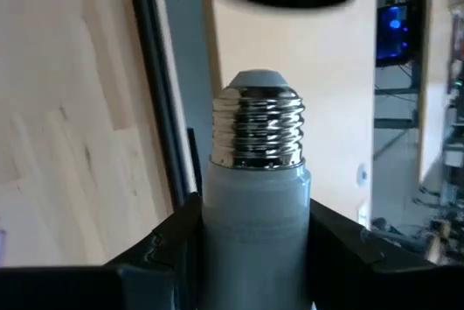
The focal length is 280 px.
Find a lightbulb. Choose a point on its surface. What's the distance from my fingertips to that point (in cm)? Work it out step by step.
Where the fingertips would meet: pixel (253, 206), depth ≈ 10.9 cm
Lightbulb: pixel (256, 183), depth ≈ 7.6 cm
Ahead = object depth − fingertip depth = 7.6 − 10.9 = -3.3 cm
Right of the fingertips ≈ -0.2 cm
Down from the fingertips ≈ -1.2 cm
Distance = √(ahead² + right² + down²) = √((-3.3)² + (-0.2)² + (-1.2)²) = 3.5 cm
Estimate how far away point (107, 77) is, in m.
0.296
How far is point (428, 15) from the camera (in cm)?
153.0
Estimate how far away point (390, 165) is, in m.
3.184
